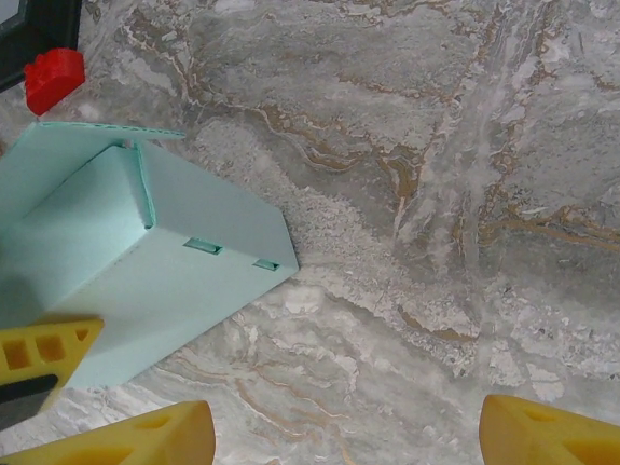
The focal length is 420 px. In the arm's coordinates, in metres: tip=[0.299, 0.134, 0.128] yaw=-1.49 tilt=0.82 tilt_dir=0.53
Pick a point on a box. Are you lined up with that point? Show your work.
Box: pixel (119, 232)
Going straight down, the gripper lands at: (451, 395)
Offset right in the image ~ -0.091 m
Offset up in the image ~ 0.061 m
Image right, in the arm's axes = (cos(yaw), sin(yaw)) = (cos(-1.49), sin(-1.49)) = (0.081, -0.997)
Image up, in the arm's axes = (-sin(yaw), cos(yaw)) = (0.997, 0.081)
Move = offset right * image right + offset up * image up = -0.091 * (0.081, -0.997) + 0.061 * (0.997, 0.081) = (0.053, 0.096) m
New position = tip + move = (0.299, 0.134) + (0.053, 0.096) = (0.352, 0.230) m
Distance to move = sqrt(0.053**2 + 0.096**2) = 0.110 m
Lined up (within 0.02 m)? 0.110 >= 0.02, so no
